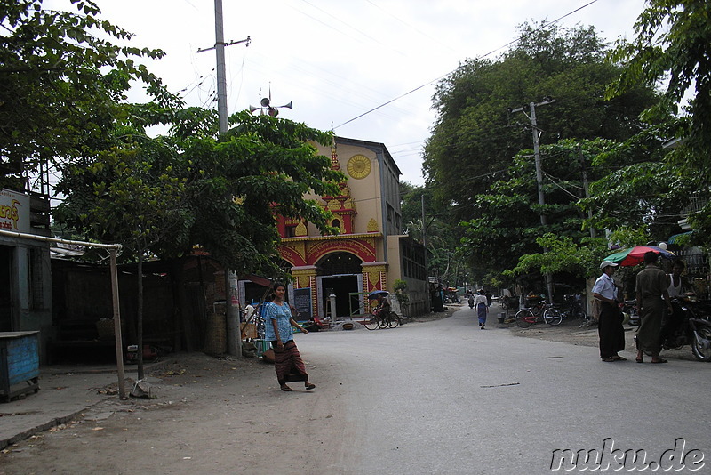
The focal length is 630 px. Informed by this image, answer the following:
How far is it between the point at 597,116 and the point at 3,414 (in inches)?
1234

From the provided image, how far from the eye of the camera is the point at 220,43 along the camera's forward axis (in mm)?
14836

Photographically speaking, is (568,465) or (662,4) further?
(662,4)

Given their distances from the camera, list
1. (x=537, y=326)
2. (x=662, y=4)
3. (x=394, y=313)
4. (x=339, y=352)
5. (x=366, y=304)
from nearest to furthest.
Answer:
(x=662, y=4) → (x=339, y=352) → (x=537, y=326) → (x=394, y=313) → (x=366, y=304)

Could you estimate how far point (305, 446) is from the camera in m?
6.07

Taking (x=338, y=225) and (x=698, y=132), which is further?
(x=338, y=225)

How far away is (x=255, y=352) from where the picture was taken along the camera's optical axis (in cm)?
1551

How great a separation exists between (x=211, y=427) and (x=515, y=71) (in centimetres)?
3154

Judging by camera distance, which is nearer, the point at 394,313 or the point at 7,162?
the point at 7,162

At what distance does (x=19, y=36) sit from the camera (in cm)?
622

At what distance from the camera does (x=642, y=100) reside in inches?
1345

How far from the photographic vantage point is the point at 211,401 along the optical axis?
9.44 m

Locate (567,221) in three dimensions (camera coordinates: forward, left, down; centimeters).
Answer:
(2767, -929, -72)

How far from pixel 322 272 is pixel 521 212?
1459cm

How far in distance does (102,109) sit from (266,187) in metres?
5.57

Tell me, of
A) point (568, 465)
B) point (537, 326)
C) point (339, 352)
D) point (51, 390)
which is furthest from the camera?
point (537, 326)

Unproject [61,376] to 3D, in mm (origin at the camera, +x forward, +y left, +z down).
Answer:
(11273, 5247, 2485)

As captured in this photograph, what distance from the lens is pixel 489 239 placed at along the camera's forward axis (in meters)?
30.5

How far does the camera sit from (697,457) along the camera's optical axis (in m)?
4.76

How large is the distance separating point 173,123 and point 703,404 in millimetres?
11766

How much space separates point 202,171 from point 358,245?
2711 cm

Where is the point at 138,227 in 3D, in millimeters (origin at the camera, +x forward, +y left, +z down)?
(10156, 3497, -164)

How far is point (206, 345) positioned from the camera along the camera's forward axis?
14664 millimetres
